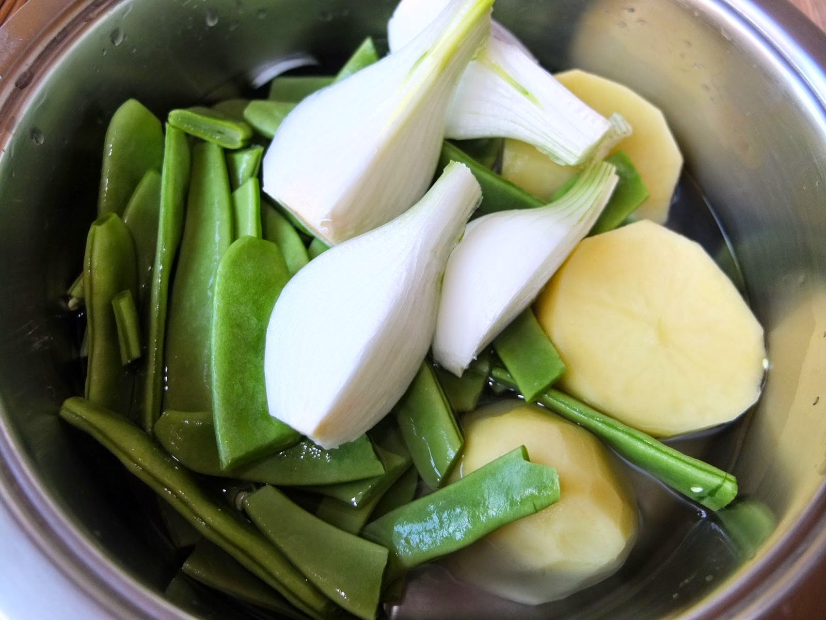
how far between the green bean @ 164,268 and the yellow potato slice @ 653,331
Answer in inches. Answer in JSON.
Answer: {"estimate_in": 5.0}
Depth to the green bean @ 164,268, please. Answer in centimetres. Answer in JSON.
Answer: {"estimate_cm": 20.3}
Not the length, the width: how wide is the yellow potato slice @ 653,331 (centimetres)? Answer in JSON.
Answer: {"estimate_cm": 4.9}
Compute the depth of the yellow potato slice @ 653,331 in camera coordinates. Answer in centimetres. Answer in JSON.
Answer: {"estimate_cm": 20.9}
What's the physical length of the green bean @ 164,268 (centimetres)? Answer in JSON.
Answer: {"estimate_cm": 7.6}
